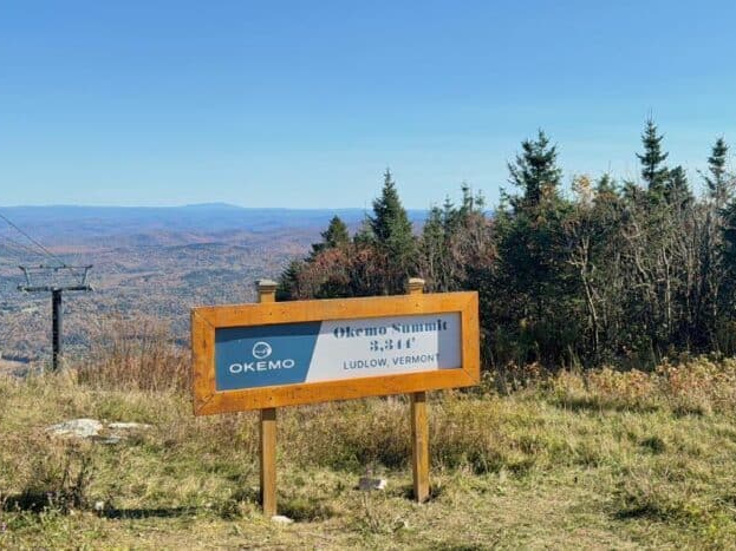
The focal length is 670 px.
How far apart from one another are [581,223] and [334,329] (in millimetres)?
13099

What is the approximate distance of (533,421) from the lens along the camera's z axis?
20.2ft

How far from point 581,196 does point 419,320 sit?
1315cm

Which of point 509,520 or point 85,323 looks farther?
point 85,323

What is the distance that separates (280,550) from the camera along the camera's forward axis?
137 inches

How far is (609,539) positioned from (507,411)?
282 cm

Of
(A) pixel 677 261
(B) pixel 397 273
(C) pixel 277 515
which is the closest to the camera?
(C) pixel 277 515

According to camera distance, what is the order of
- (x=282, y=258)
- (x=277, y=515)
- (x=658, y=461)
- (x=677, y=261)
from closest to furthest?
1. (x=277, y=515)
2. (x=658, y=461)
3. (x=677, y=261)
4. (x=282, y=258)

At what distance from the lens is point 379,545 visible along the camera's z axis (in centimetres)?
356

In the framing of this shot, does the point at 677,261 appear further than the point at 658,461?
Yes

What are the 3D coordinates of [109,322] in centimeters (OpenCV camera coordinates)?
(-355, 65, 922)

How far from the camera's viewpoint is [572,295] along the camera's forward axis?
16.5 meters

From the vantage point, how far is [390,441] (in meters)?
5.40

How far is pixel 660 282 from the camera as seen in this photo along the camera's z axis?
15.6 m

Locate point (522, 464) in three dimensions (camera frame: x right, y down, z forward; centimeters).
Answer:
(116, 142, 496)

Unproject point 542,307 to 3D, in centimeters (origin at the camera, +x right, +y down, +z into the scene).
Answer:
(467, 85, 1768)

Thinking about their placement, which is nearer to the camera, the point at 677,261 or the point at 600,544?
the point at 600,544

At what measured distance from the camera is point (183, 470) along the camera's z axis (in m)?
5.08

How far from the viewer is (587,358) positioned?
15583 mm

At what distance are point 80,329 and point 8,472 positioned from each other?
22.7 feet

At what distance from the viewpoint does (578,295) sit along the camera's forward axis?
16419 mm

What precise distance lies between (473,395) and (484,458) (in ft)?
9.56

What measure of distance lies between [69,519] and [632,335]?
14236 mm
